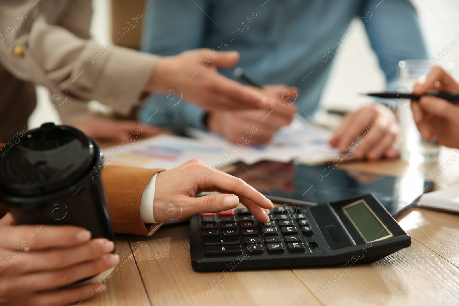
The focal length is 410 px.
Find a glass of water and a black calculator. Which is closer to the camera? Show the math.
Glass of water: pixel (406, 114), depth: about 65.6 cm
Black calculator: pixel (296, 236), depth: about 35.6 cm
Comparison: 35.6 < 65.6
Answer: black calculator
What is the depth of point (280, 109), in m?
0.672
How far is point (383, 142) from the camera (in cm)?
63.7
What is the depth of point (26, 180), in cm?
26.9
